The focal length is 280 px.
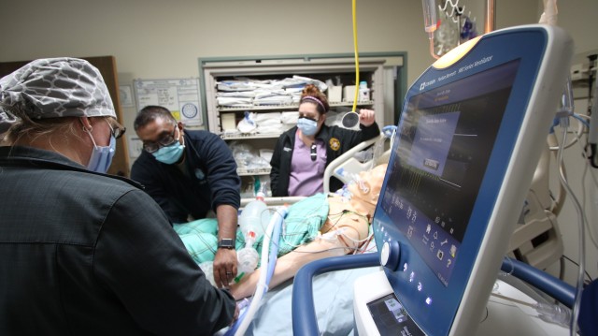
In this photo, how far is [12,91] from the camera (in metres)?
0.60

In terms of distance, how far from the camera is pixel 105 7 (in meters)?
2.47

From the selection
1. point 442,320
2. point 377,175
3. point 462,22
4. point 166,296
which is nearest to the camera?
point 442,320

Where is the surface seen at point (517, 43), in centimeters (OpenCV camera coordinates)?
(23, -13, 29)

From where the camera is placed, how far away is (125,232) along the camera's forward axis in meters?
0.54

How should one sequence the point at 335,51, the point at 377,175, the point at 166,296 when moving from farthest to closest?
the point at 335,51
the point at 377,175
the point at 166,296

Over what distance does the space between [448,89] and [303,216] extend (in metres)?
0.91

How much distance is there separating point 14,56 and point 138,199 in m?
3.12

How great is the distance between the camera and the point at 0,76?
93.4 inches

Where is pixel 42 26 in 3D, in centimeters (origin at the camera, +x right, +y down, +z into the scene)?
(-229, -126, 246)

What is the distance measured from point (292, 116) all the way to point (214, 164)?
3.37 feet

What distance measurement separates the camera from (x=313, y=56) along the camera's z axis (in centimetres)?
252

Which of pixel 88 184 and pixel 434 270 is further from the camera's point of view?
pixel 88 184

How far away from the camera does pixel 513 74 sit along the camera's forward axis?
0.29 meters

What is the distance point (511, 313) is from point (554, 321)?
70 mm

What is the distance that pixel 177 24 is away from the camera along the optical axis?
2510mm

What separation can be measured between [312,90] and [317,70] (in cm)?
31

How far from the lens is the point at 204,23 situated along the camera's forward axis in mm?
2523

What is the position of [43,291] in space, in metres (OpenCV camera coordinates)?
(-0.47, 0.23, 0.51)

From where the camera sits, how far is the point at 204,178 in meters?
1.58

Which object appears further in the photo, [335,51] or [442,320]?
[335,51]

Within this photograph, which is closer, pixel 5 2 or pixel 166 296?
pixel 166 296

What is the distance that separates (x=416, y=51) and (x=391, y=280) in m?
2.67
